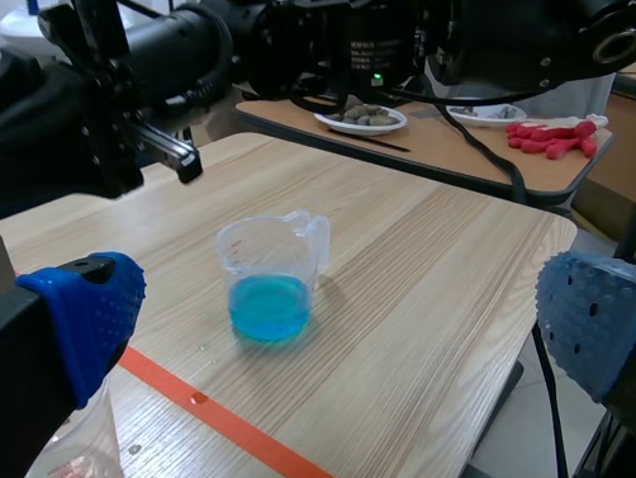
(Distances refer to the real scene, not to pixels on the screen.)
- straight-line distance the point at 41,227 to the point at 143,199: 13.6 centimeters
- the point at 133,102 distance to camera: 22.0 centimeters
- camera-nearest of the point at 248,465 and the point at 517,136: the point at 248,465
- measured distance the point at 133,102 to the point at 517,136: 85.1 centimeters
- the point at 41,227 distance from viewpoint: 60.3 centimeters
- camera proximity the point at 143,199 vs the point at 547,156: the point at 143,199
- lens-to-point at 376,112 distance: 98.4 centimeters
